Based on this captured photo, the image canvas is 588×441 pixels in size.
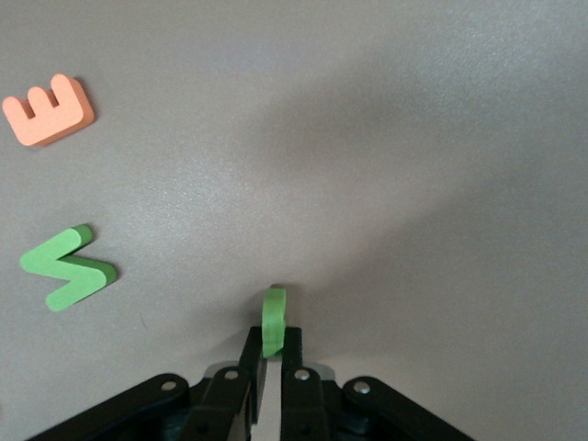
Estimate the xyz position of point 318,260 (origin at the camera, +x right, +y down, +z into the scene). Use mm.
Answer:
(9, 16, 155)

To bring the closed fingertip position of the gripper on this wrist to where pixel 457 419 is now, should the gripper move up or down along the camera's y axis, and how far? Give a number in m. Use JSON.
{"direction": "down", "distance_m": 0.029}

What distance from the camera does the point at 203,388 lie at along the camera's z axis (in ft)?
0.389

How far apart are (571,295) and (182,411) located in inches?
6.38

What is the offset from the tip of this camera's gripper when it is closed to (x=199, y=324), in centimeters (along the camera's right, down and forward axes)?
(-3.4, -1.6, -0.2)

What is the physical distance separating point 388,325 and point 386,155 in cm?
7.5

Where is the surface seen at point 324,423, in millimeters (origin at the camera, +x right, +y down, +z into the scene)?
(7, 50, 88)

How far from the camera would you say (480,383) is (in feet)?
0.528

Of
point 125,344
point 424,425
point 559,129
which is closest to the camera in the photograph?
point 424,425

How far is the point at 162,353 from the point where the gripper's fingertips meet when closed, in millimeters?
53

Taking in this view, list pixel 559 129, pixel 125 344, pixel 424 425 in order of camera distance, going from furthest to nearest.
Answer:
pixel 125 344 > pixel 559 129 > pixel 424 425

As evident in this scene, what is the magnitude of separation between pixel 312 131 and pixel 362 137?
0.81 inches

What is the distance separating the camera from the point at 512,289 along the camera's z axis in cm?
15.3

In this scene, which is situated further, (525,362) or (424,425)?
(525,362)

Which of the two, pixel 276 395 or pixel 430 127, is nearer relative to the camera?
pixel 430 127

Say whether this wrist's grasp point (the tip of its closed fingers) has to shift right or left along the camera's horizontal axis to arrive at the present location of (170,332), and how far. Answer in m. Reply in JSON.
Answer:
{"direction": "left", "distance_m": 0.048}

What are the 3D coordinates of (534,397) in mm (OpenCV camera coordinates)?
(108, 79, 161)

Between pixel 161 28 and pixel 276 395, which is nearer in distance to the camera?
pixel 161 28

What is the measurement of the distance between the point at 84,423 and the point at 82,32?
144 mm

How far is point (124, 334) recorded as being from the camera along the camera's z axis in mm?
165

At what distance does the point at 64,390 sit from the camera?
17.2cm

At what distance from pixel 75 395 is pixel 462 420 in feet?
0.607

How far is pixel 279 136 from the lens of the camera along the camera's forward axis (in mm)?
148

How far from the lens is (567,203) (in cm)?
14.6

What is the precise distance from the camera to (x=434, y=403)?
16.4 centimetres

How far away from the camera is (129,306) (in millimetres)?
163

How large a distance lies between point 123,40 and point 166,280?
4.03 inches
